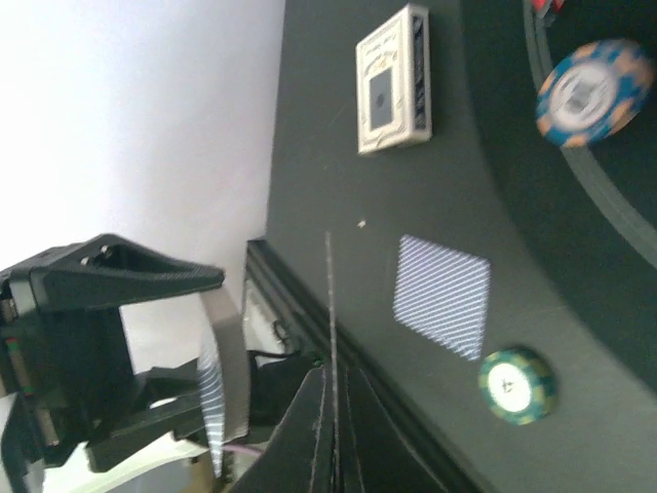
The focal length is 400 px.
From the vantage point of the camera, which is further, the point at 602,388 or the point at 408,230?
the point at 408,230

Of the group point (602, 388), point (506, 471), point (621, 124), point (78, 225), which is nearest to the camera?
point (621, 124)

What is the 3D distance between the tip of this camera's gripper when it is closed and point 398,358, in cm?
24.9

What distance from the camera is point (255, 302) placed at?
657 mm

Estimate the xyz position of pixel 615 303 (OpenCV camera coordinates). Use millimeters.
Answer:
(132, 25, 180)

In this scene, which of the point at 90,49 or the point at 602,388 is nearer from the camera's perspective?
the point at 602,388

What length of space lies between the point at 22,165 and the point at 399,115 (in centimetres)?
49.6

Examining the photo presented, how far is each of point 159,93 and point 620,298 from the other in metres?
0.560

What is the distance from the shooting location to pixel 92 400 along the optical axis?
203 millimetres

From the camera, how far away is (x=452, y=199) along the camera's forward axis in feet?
0.881

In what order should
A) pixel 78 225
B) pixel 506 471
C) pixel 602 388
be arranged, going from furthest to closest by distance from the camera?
pixel 78 225 > pixel 506 471 > pixel 602 388

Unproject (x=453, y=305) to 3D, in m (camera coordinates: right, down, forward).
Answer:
(0.088, 0.039, 0.273)

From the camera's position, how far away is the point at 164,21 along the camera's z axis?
0.511 m

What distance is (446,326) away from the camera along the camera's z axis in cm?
28.0

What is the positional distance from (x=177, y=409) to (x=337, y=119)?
298 millimetres

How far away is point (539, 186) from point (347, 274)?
0.216 metres

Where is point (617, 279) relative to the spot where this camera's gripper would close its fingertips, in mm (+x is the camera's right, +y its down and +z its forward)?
(130, -19, 84)

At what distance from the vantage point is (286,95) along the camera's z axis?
0.510 meters

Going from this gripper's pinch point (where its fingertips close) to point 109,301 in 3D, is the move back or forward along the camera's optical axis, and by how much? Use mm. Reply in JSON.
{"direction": "forward", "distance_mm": 89}

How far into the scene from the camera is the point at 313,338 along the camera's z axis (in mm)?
453

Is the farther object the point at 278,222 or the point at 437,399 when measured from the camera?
the point at 278,222

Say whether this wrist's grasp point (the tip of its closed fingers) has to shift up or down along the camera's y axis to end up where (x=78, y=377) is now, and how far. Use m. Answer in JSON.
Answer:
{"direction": "down", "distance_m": 0.030}

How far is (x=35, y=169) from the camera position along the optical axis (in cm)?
51.7

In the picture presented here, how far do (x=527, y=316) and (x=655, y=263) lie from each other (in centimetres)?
7.0

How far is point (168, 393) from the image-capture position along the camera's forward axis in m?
0.244

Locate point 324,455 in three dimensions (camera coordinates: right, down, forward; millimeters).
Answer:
(0, 33, 64)

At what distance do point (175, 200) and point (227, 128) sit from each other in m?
0.135
